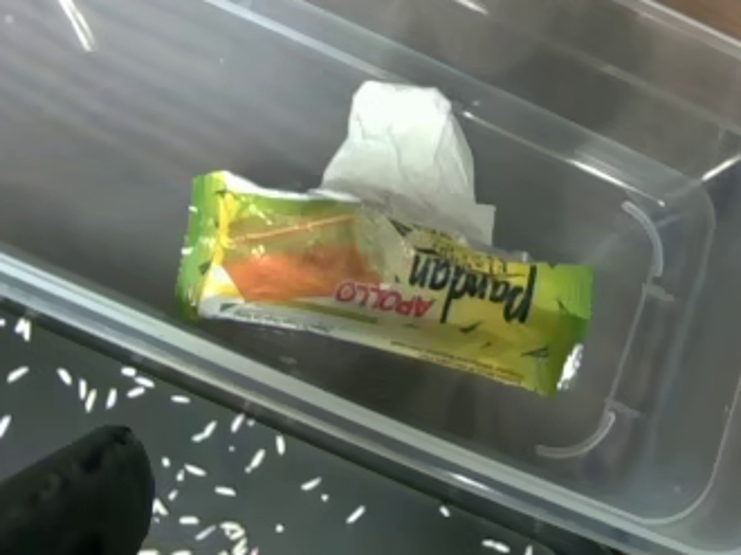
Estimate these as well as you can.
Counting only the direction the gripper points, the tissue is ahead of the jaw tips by 0.16 meters.
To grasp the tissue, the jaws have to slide left.
